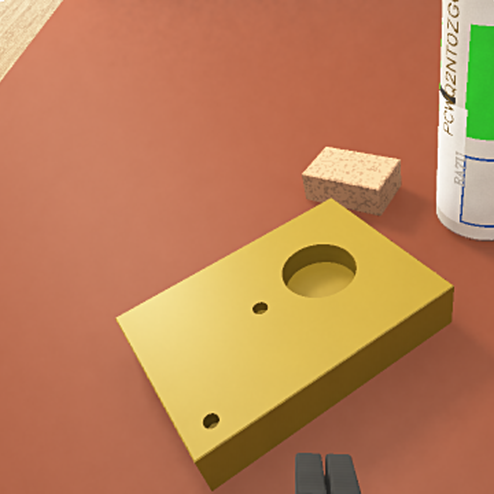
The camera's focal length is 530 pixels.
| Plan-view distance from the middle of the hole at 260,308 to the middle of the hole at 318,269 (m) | 0.035 |
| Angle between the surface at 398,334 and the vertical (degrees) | 1 |
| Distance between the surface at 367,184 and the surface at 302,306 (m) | 0.102 |
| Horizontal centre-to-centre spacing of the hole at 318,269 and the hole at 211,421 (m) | 0.090 |
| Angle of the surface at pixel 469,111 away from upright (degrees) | 0 |
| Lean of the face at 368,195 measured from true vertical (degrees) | 1 |
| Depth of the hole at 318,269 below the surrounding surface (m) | 0.013 |
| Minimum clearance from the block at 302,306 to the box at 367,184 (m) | 0.021 |
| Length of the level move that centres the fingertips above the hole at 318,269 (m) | 0.127 |
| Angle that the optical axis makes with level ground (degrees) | 41 |
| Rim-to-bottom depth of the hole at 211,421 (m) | 0.008 |
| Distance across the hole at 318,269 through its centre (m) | 0.037 |
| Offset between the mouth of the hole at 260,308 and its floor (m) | 0.006 |
